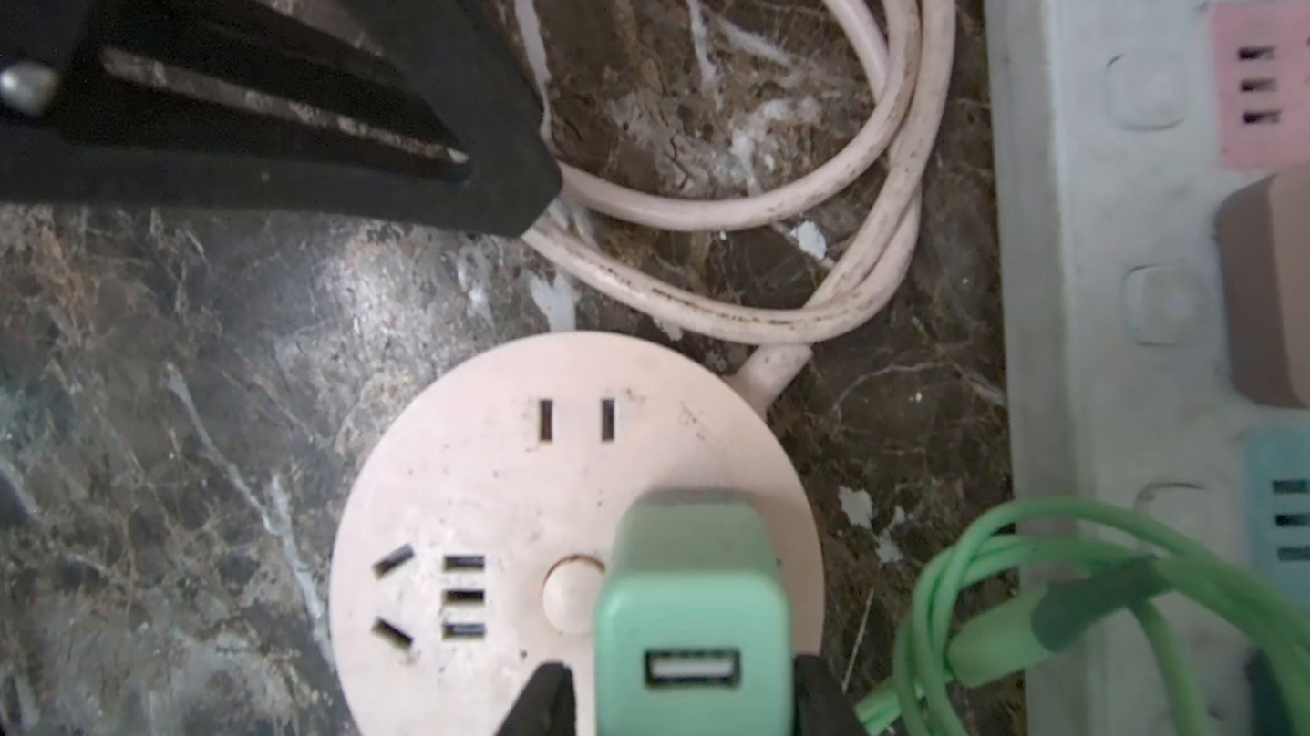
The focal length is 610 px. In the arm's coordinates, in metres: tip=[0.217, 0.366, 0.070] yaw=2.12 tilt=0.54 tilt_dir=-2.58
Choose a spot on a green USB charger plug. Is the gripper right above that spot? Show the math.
Green USB charger plug: at (695, 605)
Spot straight below the gripper: (671, 692)
Offset right in the picture ≈ 0.003 m
Offset up in the picture ≈ 0.018 m
Picture right, in the arm's axes = (cos(yaw), sin(yaw)) = (cos(2.12), sin(2.12)) = (-0.522, 0.853)
Picture up, in the arm's axes = (-sin(yaw), cos(yaw)) = (-0.853, -0.522)
Move = offset right × picture right + offset up × picture up = 0.003 × (-0.522, 0.853) + 0.018 × (-0.853, -0.522) = (-0.017, -0.007) m
Target = tip + move = (0.217, 0.366) + (-0.017, -0.007) = (0.200, 0.359) m
Length of the move = √((-0.017)² + (-0.007)²) = 0.018 m
Lined up (within 0.02 m)? 0.018 < 0.02, so yes
